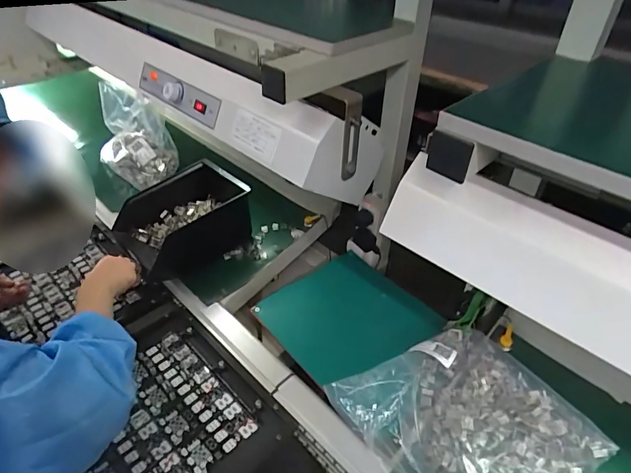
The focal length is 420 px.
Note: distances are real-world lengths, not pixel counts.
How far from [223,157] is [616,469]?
100.6 centimetres

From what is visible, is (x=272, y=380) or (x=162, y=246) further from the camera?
(x=162, y=246)

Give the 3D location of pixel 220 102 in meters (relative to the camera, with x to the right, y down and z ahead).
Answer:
(-0.152, -0.214, 0.675)

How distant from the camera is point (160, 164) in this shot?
3.453 feet

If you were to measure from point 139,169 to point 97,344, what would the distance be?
1.979 feet

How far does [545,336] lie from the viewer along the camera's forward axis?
0.643 m

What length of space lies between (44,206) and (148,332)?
1.613 ft

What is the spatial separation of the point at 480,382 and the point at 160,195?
692 mm

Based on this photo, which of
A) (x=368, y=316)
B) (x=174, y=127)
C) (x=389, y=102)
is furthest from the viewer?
(x=174, y=127)

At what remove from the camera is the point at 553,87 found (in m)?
0.545

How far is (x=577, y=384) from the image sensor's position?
629 mm

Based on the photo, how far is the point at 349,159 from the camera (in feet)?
1.975

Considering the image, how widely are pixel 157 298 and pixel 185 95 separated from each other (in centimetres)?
36.7

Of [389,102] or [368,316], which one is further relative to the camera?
[368,316]

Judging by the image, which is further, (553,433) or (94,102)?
(94,102)

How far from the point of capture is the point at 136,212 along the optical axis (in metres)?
0.864

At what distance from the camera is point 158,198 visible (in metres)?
0.881

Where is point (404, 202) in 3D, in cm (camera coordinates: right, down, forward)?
(9.8, -3.7, 46.6)

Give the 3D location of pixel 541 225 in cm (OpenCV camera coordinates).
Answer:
(21.2, -1.0, 39.7)

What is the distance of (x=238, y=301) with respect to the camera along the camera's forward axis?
80.2 cm

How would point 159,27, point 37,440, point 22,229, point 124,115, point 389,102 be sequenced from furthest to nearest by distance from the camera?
point 124,115 > point 22,229 > point 159,27 > point 389,102 > point 37,440

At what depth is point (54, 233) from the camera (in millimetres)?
959
